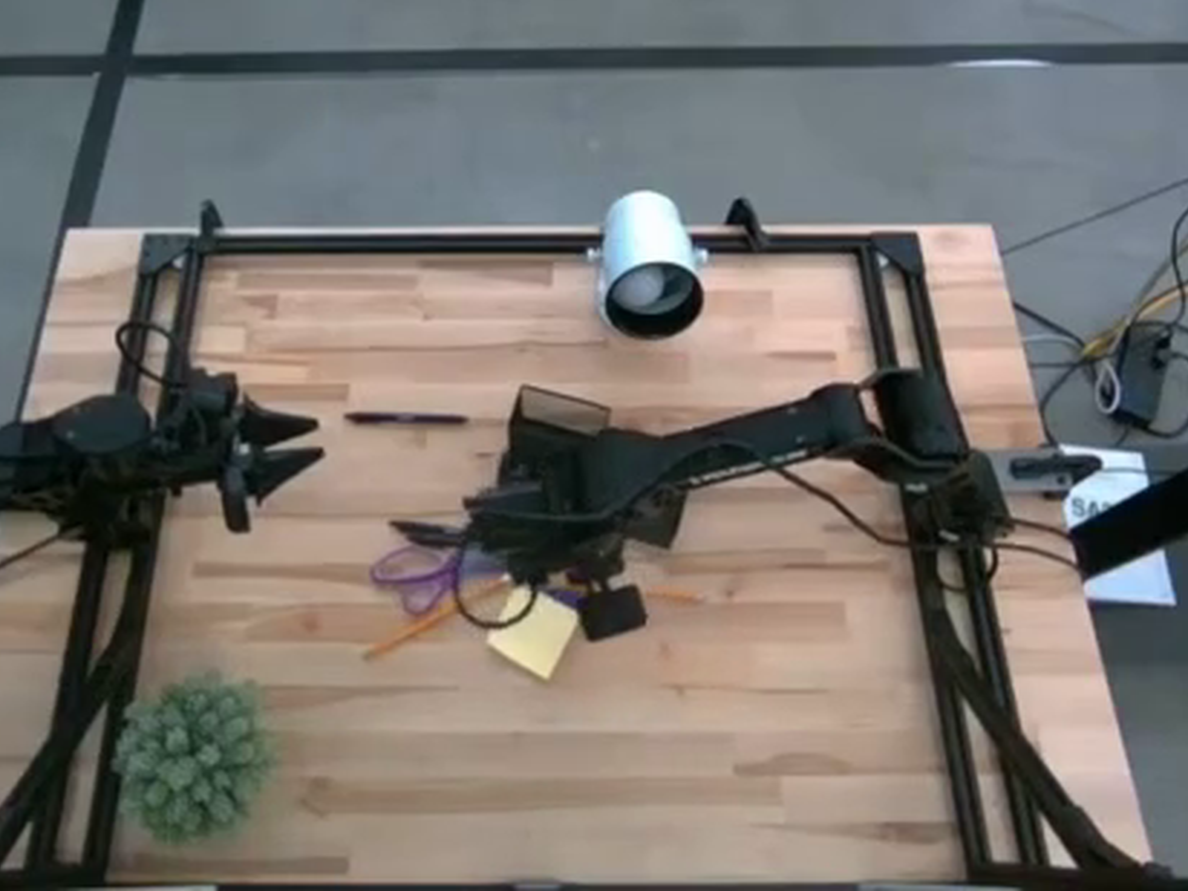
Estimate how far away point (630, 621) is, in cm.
83.4
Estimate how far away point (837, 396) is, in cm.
67.2
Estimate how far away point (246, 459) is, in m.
0.861
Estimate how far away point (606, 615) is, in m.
0.836
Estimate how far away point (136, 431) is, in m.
0.781
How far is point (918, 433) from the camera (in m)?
0.693
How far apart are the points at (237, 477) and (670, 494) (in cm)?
38.6
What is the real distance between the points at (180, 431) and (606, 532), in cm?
42.2
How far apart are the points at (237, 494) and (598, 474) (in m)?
0.328
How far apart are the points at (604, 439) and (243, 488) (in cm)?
33.0
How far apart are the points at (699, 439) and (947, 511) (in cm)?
34.9
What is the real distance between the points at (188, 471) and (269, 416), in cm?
9.9
